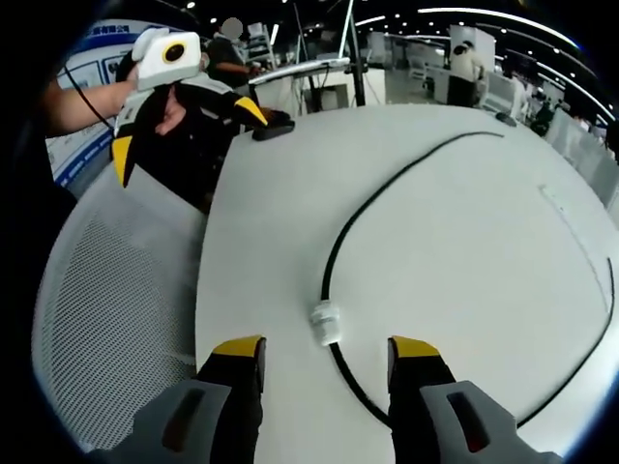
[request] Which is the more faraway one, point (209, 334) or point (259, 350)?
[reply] Point (209, 334).
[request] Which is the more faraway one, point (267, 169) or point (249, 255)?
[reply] Point (267, 169).
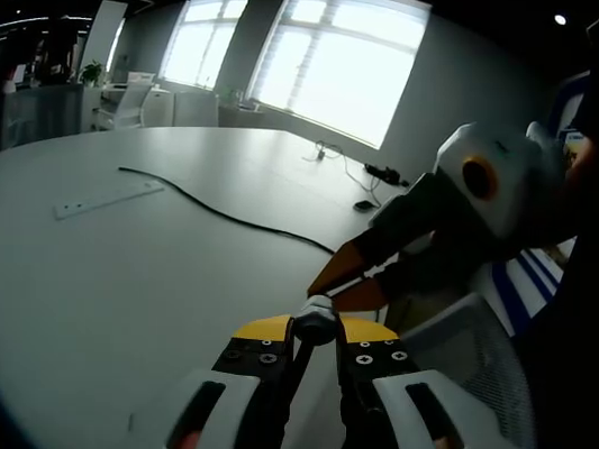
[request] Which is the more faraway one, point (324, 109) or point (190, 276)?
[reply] Point (324, 109).
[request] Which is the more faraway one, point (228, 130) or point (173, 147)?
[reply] Point (228, 130).
